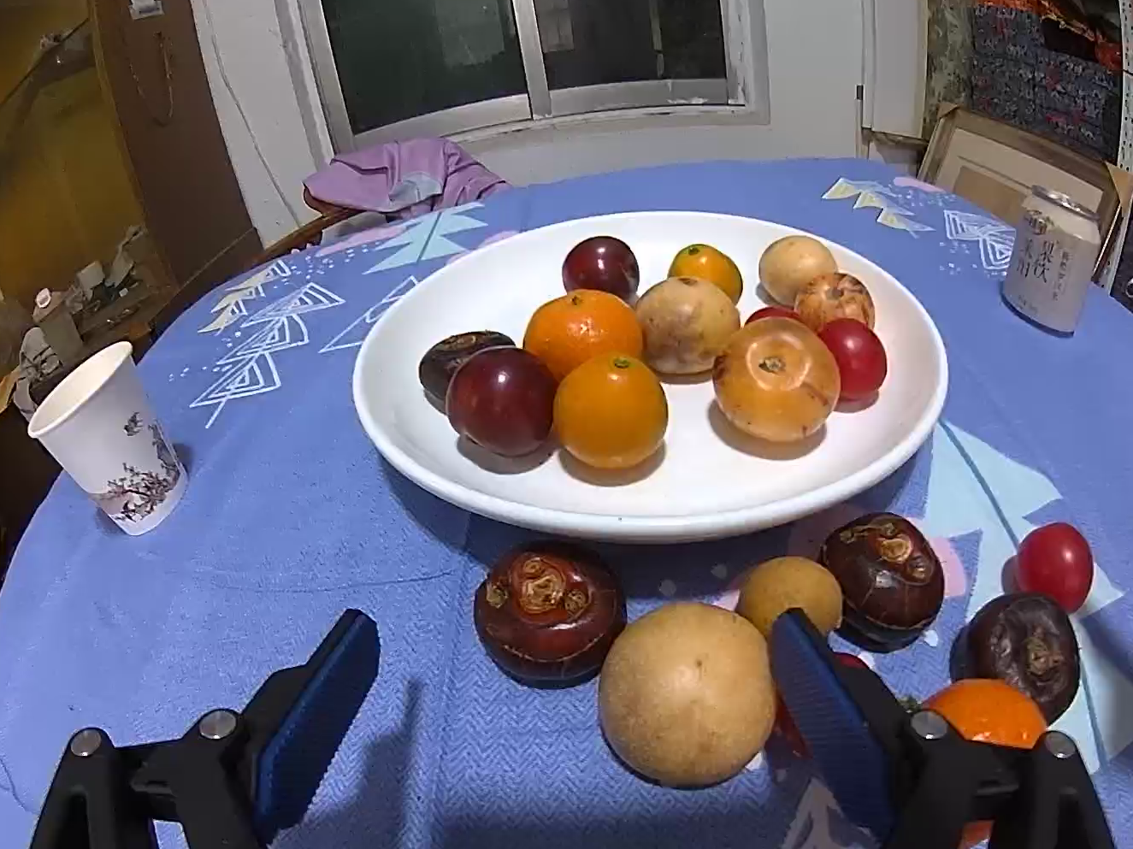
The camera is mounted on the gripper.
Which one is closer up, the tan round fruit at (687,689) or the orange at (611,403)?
the tan round fruit
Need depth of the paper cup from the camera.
around 7.3 in
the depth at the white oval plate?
around 6.8 in
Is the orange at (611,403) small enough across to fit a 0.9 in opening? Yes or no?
no
